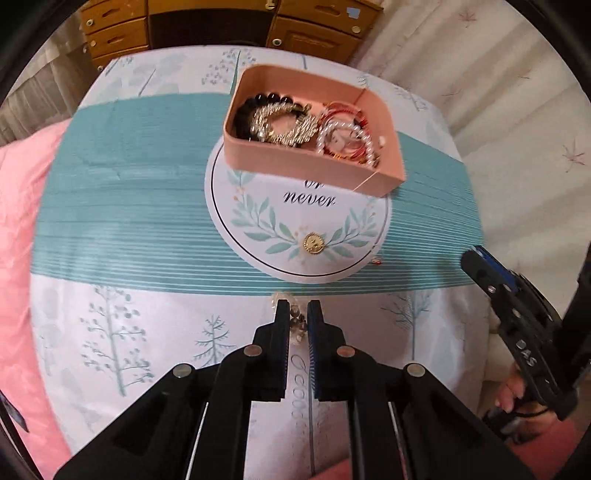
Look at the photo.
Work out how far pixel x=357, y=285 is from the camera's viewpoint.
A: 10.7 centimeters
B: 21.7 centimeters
B
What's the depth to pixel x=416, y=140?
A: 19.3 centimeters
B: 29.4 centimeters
B
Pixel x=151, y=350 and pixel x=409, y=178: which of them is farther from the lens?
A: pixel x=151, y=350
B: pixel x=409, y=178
B
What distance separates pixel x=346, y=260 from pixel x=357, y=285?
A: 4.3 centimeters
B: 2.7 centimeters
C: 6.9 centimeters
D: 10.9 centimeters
B
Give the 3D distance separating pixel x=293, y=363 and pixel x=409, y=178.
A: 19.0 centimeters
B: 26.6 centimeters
B
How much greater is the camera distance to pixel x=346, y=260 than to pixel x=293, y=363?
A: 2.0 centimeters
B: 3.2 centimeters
B
